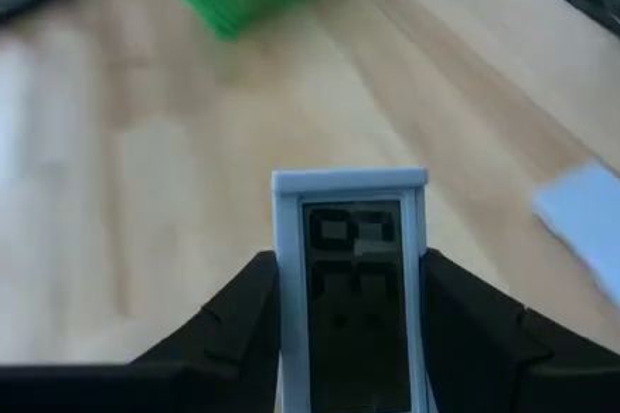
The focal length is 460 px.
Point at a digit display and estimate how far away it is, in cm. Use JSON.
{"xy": [351, 228], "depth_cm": 9.6}
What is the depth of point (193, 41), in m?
0.382
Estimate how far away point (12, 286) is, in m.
0.281
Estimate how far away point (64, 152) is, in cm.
34.6
